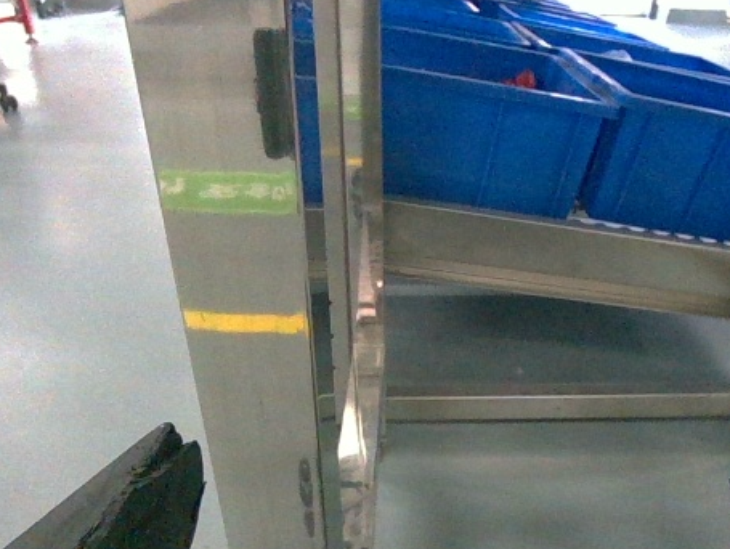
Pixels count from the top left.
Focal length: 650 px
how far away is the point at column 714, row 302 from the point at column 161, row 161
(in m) 0.893
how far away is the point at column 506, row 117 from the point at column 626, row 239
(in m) 0.224
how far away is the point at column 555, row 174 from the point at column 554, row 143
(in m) 0.042
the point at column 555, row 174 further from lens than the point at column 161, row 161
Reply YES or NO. YES
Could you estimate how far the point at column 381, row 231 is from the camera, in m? 0.812
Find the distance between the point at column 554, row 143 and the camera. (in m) 0.817
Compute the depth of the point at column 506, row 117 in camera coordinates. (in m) 0.801
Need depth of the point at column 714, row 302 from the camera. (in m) 0.871
